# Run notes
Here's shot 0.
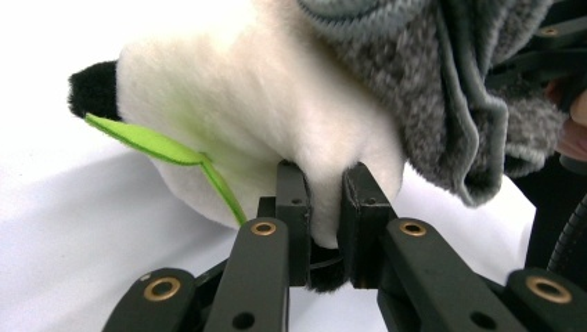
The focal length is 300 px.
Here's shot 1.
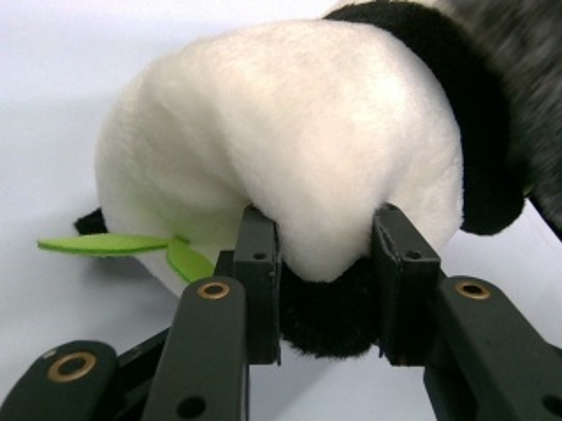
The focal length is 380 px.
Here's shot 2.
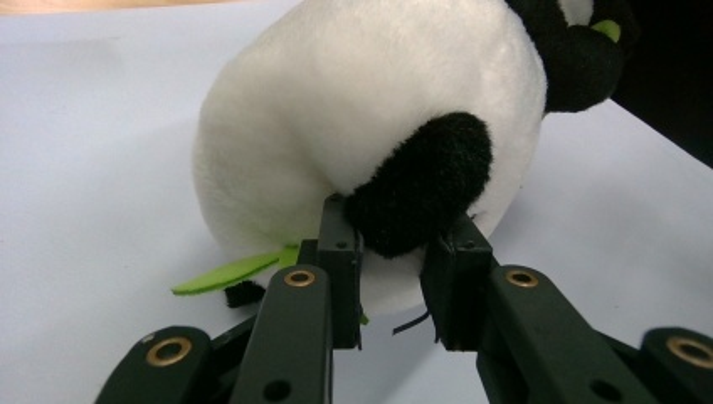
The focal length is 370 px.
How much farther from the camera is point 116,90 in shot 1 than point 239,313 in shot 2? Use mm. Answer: 53
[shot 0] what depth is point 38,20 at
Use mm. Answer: 192
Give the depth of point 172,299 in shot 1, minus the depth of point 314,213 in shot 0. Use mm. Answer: 79
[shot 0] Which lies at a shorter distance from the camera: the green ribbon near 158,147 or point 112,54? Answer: green ribbon near 158,147
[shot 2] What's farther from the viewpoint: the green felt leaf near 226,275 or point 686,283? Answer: point 686,283
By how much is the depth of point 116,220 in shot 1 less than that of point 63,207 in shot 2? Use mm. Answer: 37
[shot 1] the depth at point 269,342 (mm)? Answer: 79
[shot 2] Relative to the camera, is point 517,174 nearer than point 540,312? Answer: no
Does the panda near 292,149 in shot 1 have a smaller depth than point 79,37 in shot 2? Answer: yes
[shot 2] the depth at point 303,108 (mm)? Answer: 88
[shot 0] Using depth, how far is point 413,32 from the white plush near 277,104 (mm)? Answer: 50
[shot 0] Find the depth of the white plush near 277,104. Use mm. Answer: 109
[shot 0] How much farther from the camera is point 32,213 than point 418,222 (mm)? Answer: 64
